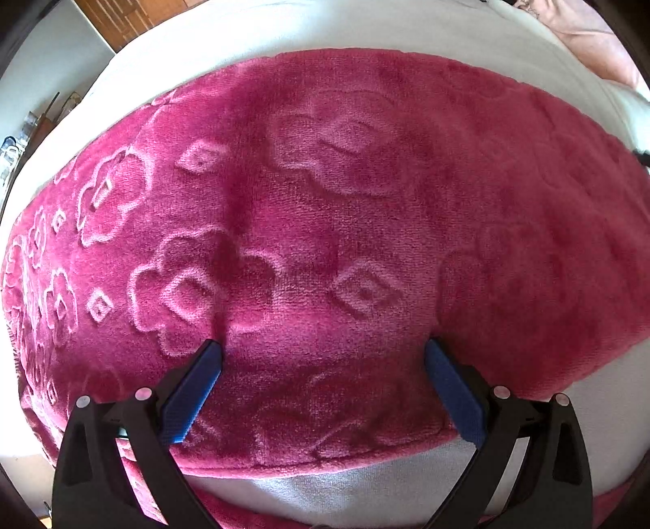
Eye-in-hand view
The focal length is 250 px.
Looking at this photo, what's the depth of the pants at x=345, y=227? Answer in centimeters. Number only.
11.1
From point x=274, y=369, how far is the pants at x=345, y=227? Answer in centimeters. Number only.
7.3
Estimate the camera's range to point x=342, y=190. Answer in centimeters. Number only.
11.4
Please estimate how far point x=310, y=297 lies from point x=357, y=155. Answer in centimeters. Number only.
7.4
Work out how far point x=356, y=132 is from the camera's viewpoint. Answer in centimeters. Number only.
11.7
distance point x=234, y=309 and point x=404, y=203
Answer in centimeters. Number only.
9.5
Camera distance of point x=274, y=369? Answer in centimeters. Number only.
10.8
